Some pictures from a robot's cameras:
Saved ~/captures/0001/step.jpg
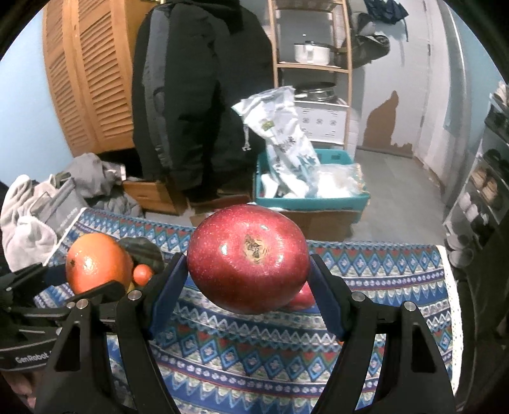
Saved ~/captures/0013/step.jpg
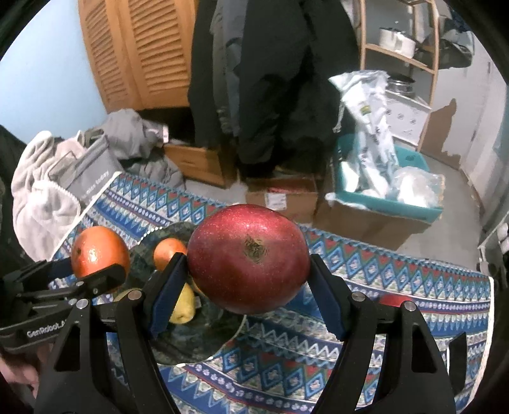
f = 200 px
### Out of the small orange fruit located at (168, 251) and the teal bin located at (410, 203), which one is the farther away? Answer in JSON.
{"value": "teal bin"}

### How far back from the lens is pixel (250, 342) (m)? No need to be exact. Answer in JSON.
{"value_m": 0.22}

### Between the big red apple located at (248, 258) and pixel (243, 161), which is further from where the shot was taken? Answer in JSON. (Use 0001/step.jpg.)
{"value": "pixel (243, 161)"}

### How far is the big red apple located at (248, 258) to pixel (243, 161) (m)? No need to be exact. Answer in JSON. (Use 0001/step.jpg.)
{"value_m": 0.60}

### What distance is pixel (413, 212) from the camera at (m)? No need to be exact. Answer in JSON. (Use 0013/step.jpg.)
{"value_m": 0.38}

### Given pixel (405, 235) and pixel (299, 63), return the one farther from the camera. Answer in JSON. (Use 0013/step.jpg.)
{"value": "pixel (405, 235)"}

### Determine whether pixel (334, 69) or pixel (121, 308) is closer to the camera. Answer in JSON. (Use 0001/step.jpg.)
{"value": "pixel (121, 308)"}

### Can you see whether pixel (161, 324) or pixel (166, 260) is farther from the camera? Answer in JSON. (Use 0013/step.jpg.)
{"value": "pixel (166, 260)"}

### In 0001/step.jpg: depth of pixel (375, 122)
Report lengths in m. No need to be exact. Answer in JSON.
{"value_m": 1.26}

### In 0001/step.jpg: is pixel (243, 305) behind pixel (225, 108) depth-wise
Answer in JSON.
{"value": false}

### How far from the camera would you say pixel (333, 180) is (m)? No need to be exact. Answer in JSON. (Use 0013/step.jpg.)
{"value_m": 0.49}

